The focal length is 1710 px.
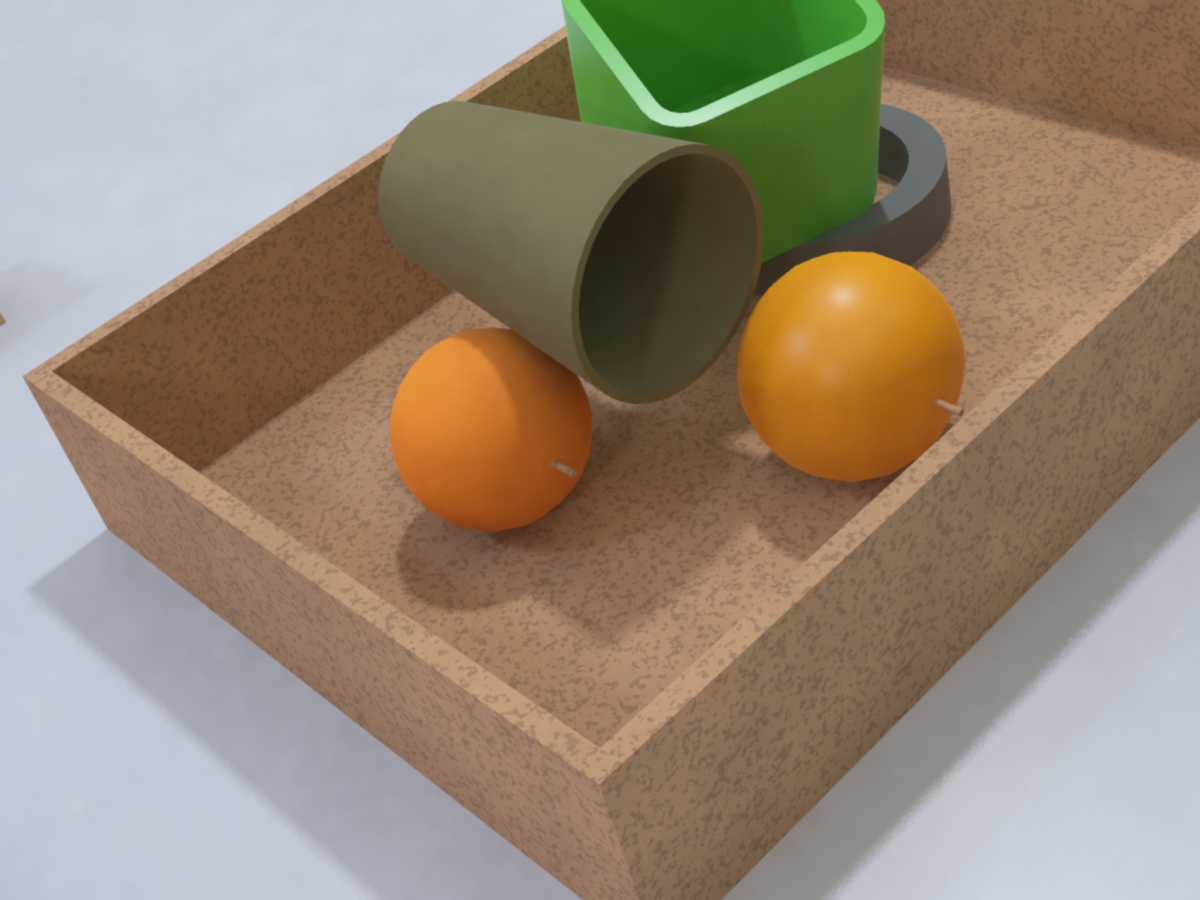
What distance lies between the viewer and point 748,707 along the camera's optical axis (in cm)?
43.7

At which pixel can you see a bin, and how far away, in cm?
[765,124], 57.6 cm

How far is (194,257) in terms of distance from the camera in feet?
2.583

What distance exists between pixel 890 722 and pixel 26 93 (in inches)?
27.15

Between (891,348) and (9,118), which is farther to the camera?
(9,118)

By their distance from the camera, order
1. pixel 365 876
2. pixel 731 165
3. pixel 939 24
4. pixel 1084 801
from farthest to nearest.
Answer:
pixel 939 24, pixel 731 165, pixel 365 876, pixel 1084 801

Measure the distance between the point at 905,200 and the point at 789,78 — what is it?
0.327 ft

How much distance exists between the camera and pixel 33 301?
78.9 centimetres

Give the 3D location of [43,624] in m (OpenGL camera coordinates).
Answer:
(-0.200, -0.063, -0.612)

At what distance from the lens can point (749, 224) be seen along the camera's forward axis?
0.555 meters

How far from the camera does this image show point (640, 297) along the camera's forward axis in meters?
0.584

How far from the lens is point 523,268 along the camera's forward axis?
20.62 inches

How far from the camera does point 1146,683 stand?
485 millimetres

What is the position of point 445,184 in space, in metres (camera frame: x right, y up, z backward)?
(-0.050, 0.087, -0.556)

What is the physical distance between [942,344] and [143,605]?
0.294 meters

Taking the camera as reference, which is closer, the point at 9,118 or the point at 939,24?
the point at 939,24

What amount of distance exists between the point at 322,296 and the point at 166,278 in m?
0.144

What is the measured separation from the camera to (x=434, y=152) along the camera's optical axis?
1.858 feet
